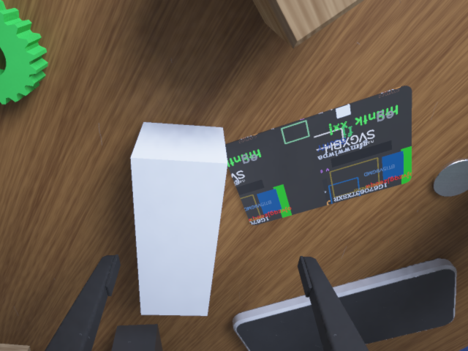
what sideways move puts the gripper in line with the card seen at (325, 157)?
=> Approximately 5.6 centimeters to the right.
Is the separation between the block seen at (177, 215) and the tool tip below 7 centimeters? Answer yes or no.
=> yes
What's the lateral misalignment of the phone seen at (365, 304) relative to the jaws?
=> Roughly 10.3 centimeters to the right.
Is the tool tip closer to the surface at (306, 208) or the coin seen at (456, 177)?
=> The surface at (306, 208) is closer.
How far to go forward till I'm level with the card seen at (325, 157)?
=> Around 3.3 centimeters forward.
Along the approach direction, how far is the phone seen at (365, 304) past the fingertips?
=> Around 2.5 centimeters to go.
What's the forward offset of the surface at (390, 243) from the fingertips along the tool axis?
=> Roughly 3.5 centimeters ahead of the tips.
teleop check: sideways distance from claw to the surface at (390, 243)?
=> I'd say 10.8 centimeters to the right.
